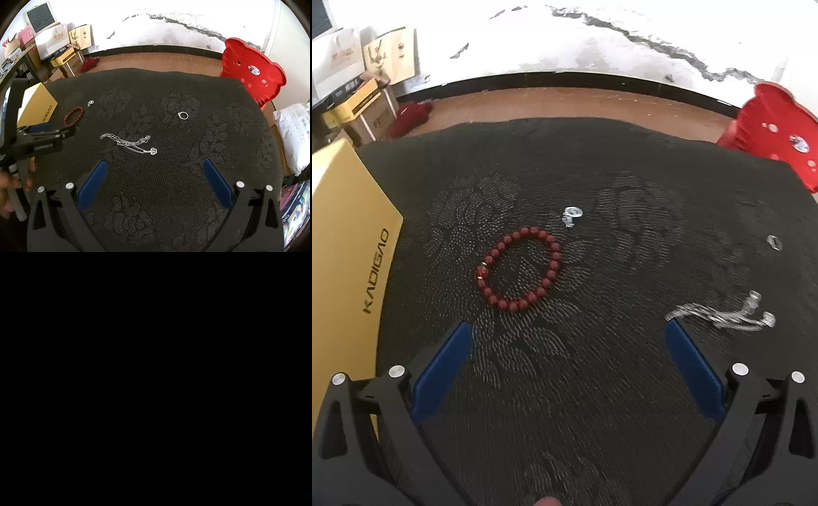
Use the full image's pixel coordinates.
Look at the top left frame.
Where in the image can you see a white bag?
(294, 134)

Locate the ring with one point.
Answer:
(182,115)

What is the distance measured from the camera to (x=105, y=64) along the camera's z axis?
1.247 m

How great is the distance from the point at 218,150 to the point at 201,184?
7.6 centimetres

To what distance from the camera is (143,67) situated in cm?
112.3

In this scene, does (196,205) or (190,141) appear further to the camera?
(190,141)

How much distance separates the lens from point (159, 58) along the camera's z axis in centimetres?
120.2

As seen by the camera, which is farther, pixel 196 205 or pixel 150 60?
pixel 150 60

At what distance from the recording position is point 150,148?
0.713 ft

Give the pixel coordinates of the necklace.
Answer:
(130, 143)

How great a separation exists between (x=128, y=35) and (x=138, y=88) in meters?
1.331

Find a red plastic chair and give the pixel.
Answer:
(251, 70)

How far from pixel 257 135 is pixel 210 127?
5.42 inches

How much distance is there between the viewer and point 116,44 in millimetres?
1215

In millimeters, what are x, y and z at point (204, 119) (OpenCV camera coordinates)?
(105, -17, 243)

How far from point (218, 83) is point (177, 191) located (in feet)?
1.034

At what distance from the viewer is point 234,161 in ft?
0.625

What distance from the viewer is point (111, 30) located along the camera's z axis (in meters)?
1.029

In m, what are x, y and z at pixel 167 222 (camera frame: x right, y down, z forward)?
(0.019, 0.156, 0.148)

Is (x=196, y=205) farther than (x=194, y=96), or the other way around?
(x=194, y=96)

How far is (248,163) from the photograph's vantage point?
0.601 feet
